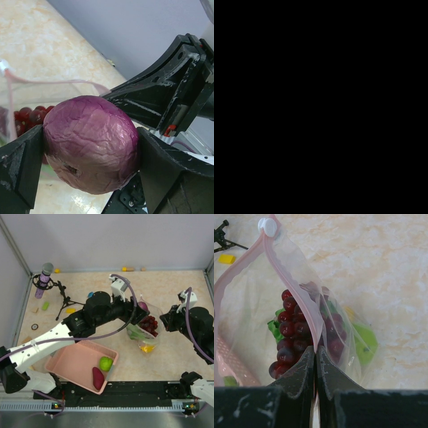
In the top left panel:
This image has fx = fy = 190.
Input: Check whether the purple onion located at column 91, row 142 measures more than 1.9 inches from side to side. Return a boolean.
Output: true
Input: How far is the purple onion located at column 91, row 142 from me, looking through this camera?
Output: About 11.3 centimetres from the camera.
